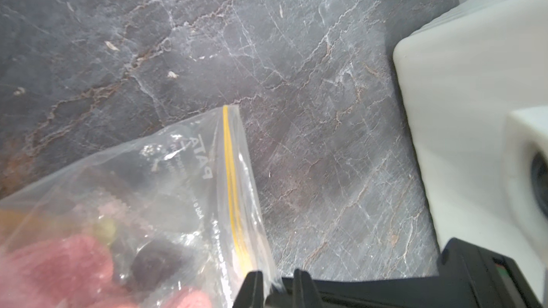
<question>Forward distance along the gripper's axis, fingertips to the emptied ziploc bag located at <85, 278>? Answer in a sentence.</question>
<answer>Ignoring sideways offset, the emptied ziploc bag located at <85, 278> is ahead of the fingertips along the gripper's pointing direction by 0.5 cm.</answer>
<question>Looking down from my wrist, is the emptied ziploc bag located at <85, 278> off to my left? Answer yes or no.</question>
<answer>Yes.</answer>
